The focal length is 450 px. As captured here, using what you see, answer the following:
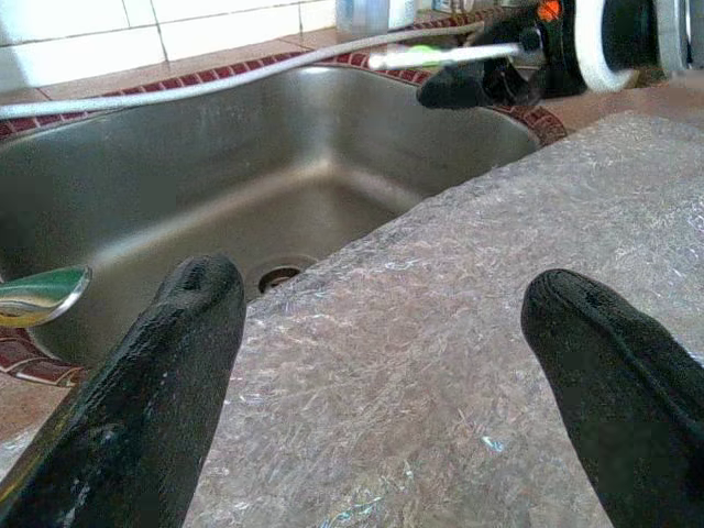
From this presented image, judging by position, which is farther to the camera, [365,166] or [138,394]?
[365,166]

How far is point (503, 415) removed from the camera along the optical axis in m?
0.14

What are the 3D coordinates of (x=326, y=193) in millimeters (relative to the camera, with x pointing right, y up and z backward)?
(-38, 87, -560)

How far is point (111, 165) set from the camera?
41.4 centimetres

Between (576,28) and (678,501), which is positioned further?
(576,28)

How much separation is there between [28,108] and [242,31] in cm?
26.7

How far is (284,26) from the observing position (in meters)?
0.57

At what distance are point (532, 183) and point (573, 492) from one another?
0.529 ft

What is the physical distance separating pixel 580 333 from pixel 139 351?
0.247ft

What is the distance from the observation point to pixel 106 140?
0.40 meters

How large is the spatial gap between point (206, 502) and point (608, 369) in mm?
102

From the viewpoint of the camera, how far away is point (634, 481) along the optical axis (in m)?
0.07

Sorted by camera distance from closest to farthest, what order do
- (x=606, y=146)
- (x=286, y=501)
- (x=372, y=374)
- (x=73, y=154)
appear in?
(x=286, y=501), (x=372, y=374), (x=606, y=146), (x=73, y=154)

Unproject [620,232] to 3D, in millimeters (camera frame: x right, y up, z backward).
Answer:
(123, 14, -206)

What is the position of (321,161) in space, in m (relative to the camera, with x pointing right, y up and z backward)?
(-0.044, 0.129, -0.567)

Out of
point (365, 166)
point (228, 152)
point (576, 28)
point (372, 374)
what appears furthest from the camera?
point (365, 166)

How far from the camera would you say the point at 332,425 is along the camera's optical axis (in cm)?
13.2

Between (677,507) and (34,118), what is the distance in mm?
464

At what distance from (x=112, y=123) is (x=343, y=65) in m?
0.25

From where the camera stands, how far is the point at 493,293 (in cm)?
17.4

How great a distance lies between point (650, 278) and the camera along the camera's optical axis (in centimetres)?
18.4

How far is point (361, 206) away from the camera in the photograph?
54.1 centimetres

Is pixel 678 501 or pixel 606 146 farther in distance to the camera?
pixel 606 146
